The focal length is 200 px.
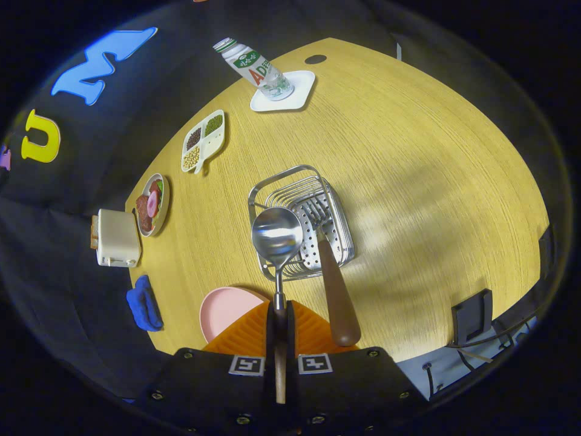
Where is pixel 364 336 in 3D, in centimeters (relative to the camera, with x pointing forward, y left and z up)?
(18.6, -9.1, -16.1)

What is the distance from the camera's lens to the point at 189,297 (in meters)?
0.339

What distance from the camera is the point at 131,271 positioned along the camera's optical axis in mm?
542

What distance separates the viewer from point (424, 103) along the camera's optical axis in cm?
20.2

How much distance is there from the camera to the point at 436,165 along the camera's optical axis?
0.613 feet

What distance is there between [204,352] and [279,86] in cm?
42.8

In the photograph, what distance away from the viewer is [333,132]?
26.8cm

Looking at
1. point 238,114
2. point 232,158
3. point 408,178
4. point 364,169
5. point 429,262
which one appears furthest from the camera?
point 238,114

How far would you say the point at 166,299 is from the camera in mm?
387

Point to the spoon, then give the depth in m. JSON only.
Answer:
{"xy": [277, 236], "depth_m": 0.138}

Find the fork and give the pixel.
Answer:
(334, 272)

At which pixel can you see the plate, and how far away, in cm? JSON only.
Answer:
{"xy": [226, 309], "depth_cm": 27.8}

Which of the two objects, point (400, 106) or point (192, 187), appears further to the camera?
point (192, 187)

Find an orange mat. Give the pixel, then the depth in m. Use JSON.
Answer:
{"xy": [307, 332], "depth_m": 0.092}

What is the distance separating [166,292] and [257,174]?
394mm

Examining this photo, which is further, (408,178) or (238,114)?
(238,114)

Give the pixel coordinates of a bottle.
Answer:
[253,67]

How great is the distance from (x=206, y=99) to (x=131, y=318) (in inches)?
39.78

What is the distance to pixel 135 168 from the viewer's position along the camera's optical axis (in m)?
0.602

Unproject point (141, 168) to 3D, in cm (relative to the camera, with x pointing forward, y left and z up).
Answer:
(62.1, 60.2, 24.4)

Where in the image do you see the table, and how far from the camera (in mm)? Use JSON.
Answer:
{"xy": [435, 181], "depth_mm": 185}

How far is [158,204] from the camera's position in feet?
1.372

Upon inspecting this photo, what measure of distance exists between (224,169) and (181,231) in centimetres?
18.2
